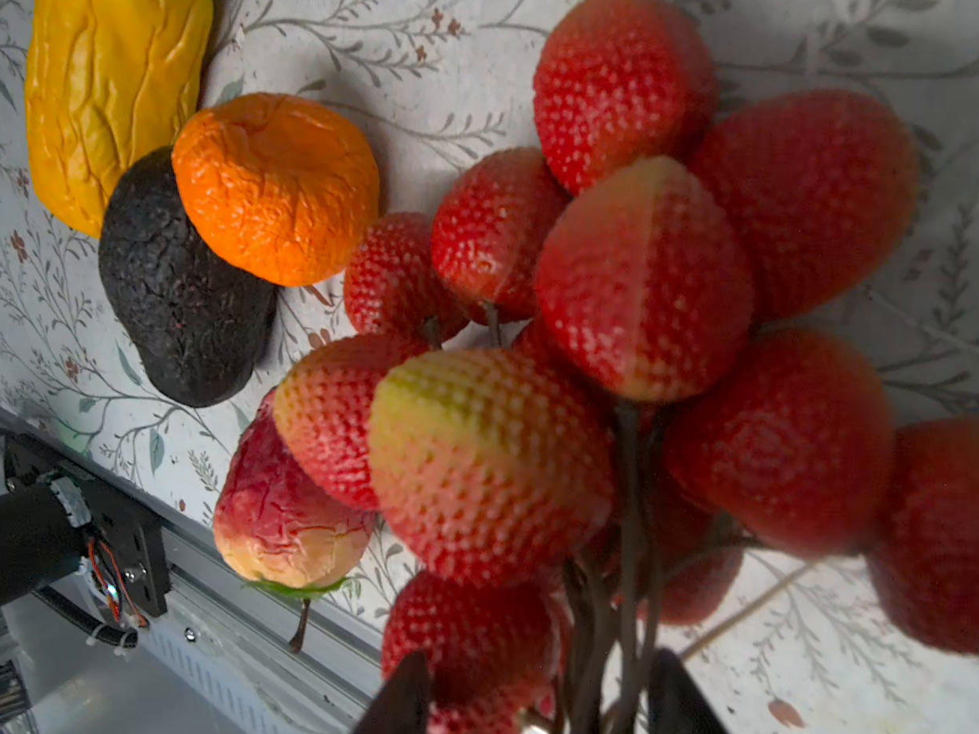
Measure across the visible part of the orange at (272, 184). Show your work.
Real size ≈ 5.0 cm
Edges: (233, 264), (314, 102)
Size in pixels = √((314 − 233)² + (264 − 102)²) = 181 px
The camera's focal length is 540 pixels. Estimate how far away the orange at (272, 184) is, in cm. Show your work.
Depth = focal length × real size ÷ size in pixels = 540 × 5.0 ÷ 181 = 14.9 cm
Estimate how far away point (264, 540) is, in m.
0.176
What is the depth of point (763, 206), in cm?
8.8
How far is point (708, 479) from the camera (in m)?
0.092
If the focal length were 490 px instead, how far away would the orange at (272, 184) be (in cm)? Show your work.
Depth = focal length × real size ÷ size in pixels = 490 × 5.0 ÷ 181 = 13.5 cm
